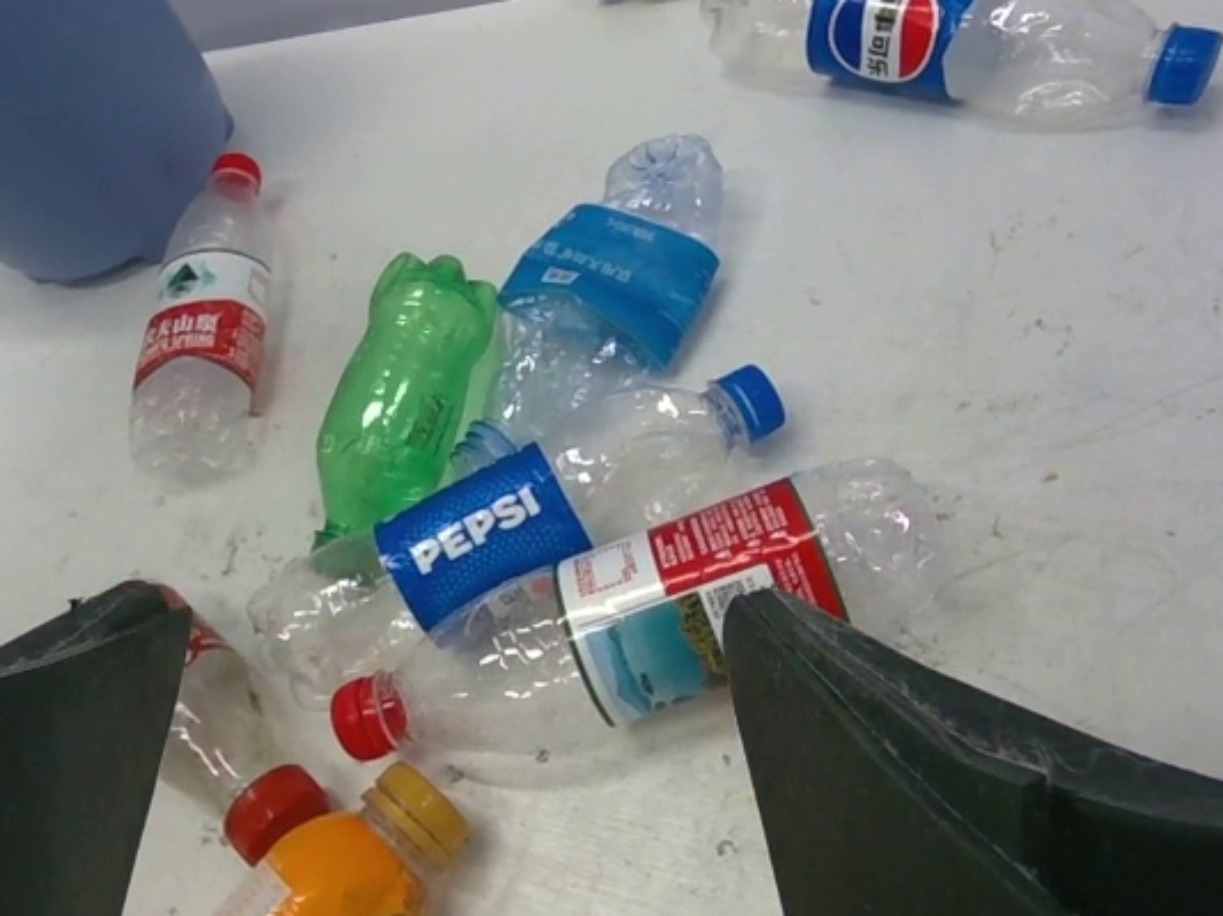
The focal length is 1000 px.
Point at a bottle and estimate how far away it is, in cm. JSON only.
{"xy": [196, 373], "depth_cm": 52.9}
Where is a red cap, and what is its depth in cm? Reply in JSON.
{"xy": [285, 797], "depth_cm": 38.7}
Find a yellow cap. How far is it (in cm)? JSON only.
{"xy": [407, 797], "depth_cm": 36.1}
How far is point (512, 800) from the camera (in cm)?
38.7
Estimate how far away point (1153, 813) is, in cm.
6.3
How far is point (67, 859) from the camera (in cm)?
10.8
